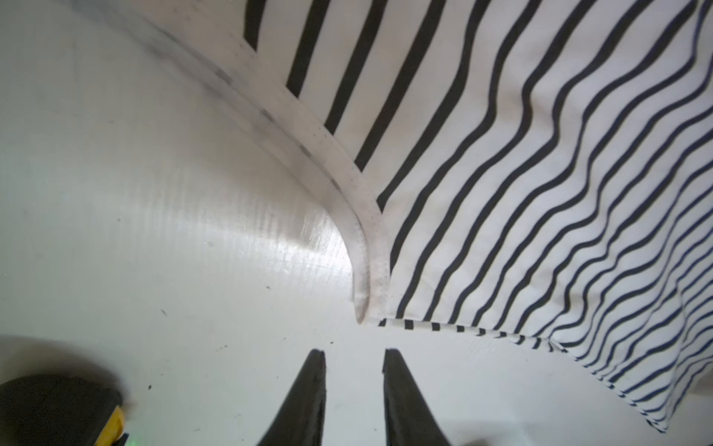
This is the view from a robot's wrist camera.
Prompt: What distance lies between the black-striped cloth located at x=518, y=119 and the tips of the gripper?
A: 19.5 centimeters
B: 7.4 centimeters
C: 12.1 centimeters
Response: C

